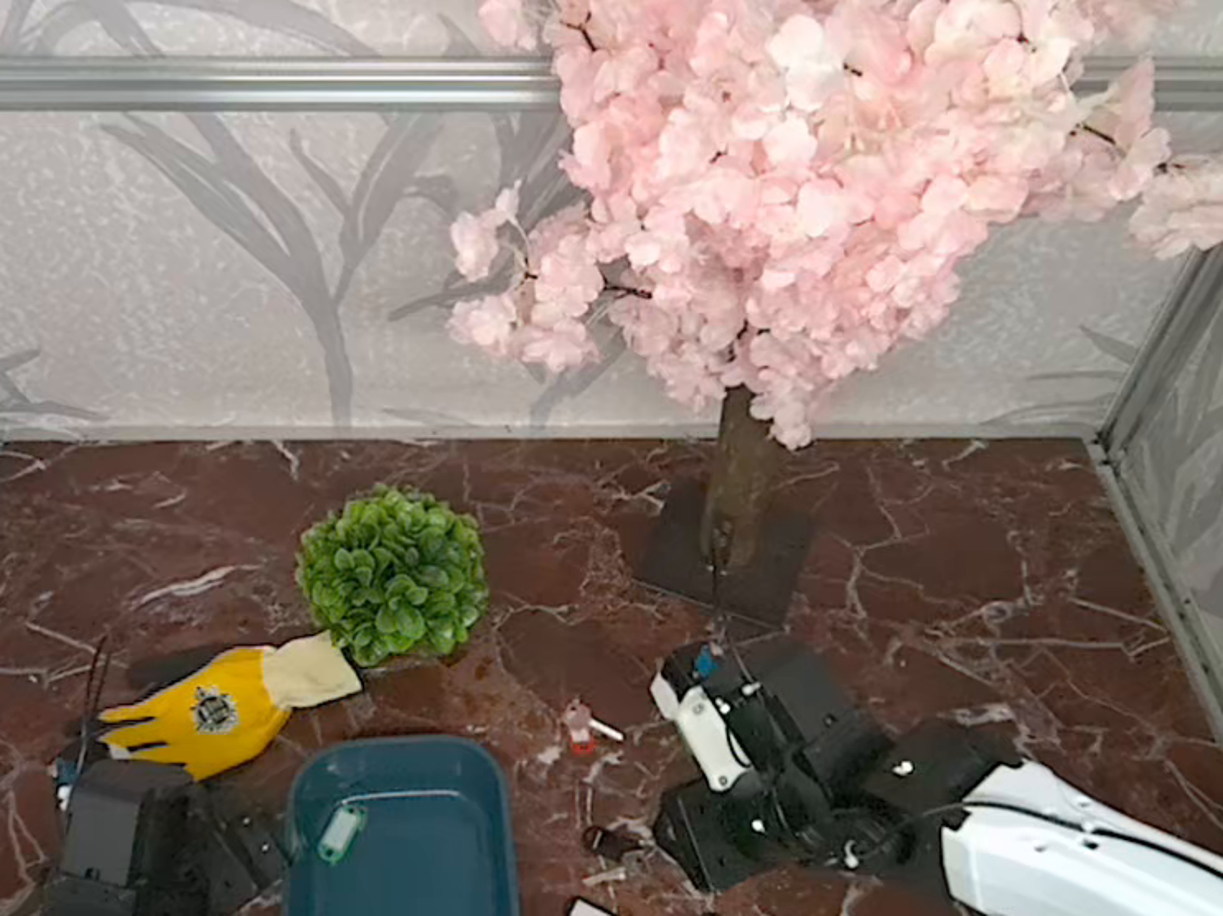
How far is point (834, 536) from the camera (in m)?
1.15
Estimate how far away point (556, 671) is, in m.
1.07
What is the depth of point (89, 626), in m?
1.09
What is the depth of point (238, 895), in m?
0.76
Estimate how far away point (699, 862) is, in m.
0.74
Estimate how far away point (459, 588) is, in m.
0.96
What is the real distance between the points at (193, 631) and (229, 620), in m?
0.03
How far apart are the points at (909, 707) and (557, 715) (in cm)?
30.0
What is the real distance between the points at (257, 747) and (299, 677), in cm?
6.8
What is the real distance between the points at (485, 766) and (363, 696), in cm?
16.0
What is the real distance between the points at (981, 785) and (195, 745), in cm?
62.8
